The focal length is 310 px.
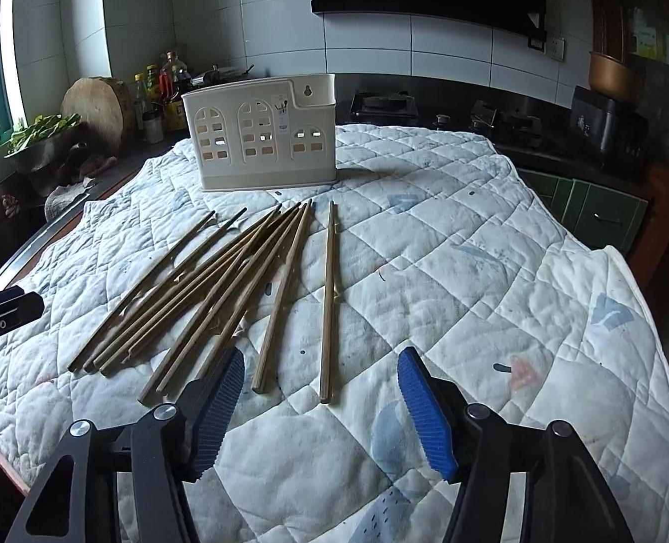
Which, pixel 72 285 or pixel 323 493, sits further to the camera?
pixel 72 285

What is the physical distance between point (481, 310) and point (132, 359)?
264 millimetres

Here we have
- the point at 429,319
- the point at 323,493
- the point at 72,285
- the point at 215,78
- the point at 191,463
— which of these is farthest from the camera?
the point at 215,78

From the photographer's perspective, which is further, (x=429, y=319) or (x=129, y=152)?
(x=129, y=152)

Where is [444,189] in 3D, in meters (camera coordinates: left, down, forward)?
(-0.146, -0.109, 0.380)

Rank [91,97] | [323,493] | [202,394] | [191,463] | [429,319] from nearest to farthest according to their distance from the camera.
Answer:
[191,463]
[202,394]
[323,493]
[429,319]
[91,97]

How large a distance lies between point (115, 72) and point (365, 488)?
3.967ft

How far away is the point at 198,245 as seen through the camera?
28.9 cm

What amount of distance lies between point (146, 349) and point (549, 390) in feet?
0.930

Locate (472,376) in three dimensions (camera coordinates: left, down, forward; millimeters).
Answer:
(-88, 66, 173)

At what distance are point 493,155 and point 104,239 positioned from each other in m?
0.656

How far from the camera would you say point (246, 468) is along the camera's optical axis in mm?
132

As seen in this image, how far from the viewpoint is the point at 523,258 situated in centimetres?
26.4

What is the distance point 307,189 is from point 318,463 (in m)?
0.314

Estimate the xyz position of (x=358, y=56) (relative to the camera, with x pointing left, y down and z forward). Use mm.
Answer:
(-101, -823, 970)

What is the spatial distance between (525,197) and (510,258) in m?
0.169

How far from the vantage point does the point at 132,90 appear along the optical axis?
0.763m

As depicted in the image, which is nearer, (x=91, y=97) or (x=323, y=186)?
(x=323, y=186)

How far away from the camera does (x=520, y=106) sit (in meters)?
0.951

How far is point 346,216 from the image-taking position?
0.326 m

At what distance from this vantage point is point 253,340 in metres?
0.202

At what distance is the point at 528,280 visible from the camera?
240mm

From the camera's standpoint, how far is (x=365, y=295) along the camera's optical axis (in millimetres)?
233
